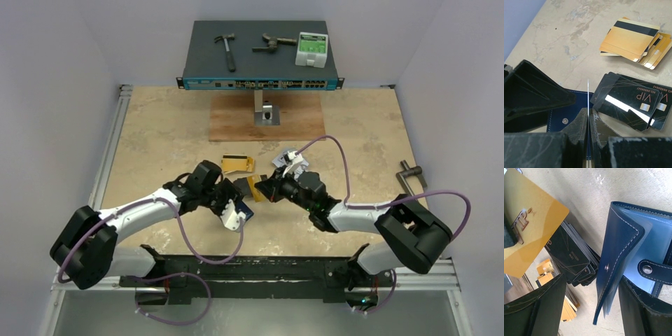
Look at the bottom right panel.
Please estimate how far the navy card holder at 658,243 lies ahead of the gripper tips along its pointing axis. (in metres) About 0.026 metres.
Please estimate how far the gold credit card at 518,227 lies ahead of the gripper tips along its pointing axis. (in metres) About 0.020 metres.
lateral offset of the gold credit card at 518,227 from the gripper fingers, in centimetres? 6.0 centimetres left.
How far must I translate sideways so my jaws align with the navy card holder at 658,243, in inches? 2.6 inches right.
